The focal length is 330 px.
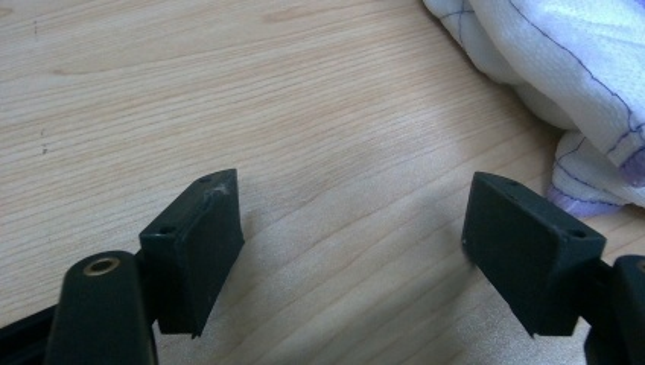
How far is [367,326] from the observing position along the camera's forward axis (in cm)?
9.1

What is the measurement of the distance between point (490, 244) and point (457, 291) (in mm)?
23

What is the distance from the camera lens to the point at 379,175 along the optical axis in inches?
4.48

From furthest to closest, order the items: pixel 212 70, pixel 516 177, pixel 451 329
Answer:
pixel 212 70
pixel 516 177
pixel 451 329

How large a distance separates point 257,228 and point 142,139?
57mm

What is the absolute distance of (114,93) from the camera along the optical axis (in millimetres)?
131

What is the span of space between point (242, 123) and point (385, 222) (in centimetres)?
6.4

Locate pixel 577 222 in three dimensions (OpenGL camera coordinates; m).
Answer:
(0.050, -0.008, -0.065)

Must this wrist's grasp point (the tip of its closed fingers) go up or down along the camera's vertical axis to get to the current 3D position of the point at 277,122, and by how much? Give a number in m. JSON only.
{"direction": "up", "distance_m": 0.030}

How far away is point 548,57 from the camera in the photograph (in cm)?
9.6

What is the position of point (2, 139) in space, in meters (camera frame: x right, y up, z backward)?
(-0.117, 0.016, -0.120)

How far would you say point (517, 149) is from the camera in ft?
0.39

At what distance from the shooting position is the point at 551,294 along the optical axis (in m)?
0.06

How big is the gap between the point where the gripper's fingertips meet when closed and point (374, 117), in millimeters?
36

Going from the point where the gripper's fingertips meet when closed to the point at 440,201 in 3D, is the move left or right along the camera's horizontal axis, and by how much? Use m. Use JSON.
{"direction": "right", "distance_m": 0.029}

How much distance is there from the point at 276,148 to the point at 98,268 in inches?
2.70

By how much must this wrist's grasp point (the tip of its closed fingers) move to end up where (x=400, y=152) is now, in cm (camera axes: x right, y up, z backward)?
(1.8, 1.8, -0.5)

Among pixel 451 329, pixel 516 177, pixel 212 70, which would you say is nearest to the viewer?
pixel 451 329

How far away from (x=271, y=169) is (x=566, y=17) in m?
0.10

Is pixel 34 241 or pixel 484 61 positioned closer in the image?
pixel 34 241

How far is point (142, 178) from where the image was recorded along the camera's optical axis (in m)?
0.11

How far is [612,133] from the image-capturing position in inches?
3.31

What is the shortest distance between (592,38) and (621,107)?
0.077 feet

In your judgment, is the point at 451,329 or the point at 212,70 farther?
the point at 212,70

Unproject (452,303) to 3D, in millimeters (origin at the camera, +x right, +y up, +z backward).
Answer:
(37, -34, -94)

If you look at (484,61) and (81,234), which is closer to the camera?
(81,234)

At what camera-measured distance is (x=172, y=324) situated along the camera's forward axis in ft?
0.21
